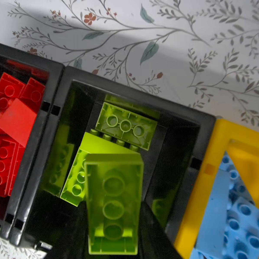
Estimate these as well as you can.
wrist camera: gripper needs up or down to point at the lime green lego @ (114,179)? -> Up, as the camera sees it.
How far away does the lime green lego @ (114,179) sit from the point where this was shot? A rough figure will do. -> Approximately 81 millimeters.
